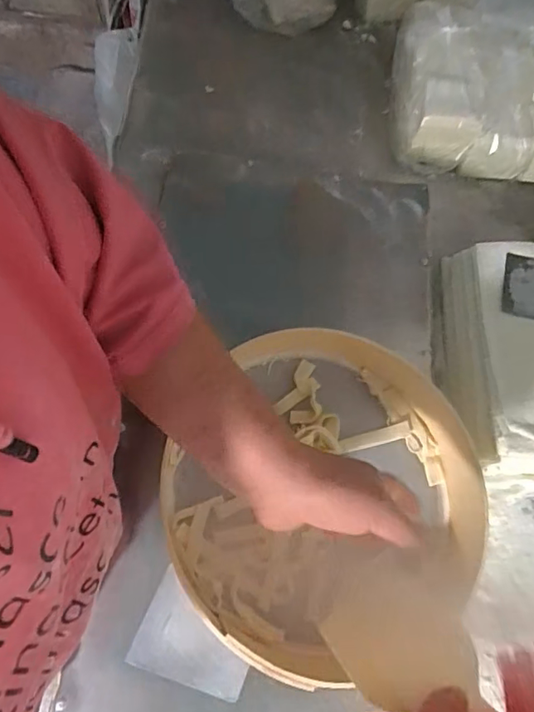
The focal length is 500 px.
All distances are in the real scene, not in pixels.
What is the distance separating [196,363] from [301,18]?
23.76 inches

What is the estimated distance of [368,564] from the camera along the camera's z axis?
20.16 inches

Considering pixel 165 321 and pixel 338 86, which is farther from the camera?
pixel 338 86

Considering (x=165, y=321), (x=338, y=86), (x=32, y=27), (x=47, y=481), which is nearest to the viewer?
(x=47, y=481)

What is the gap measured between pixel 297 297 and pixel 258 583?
1.043 feet

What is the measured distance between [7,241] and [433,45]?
2.149ft

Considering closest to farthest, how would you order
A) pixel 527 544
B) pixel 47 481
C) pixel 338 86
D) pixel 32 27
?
pixel 47 481
pixel 527 544
pixel 338 86
pixel 32 27

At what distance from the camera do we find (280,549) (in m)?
0.509

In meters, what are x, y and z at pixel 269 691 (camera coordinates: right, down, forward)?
(0.000, 0.294, 0.483)

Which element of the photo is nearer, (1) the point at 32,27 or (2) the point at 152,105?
(2) the point at 152,105

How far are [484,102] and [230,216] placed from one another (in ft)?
1.194

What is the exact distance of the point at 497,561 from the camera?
581 millimetres

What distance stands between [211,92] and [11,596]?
653 mm

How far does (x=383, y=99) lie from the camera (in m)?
0.701

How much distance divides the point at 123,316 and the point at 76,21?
4.850 feet

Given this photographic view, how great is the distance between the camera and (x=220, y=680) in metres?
0.484

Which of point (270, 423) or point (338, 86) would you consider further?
point (338, 86)

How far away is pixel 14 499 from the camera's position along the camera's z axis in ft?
0.689

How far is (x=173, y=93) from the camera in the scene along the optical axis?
2.230ft

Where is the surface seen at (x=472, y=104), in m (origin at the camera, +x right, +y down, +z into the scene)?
(0.264, -0.329, 0.634)

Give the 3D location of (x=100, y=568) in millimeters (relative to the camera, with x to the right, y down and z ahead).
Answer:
(-108, 133, 329)

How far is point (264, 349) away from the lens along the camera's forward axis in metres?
0.520

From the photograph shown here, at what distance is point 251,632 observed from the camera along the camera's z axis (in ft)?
1.585
